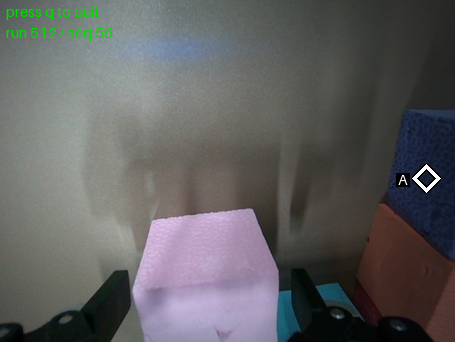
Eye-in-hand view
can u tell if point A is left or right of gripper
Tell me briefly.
Confirmed: right.
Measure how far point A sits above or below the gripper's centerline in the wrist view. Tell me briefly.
About 5.9 cm up.
